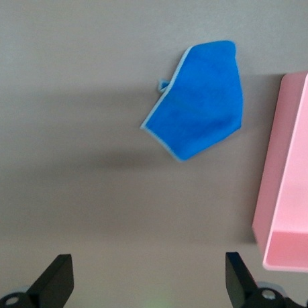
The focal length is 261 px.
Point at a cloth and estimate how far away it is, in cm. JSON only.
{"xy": [202, 111], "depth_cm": 43.1}
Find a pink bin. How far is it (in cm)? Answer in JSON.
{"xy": [273, 202], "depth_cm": 41.1}
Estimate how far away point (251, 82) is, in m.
0.431
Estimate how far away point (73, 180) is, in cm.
49.8
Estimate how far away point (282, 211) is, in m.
0.508
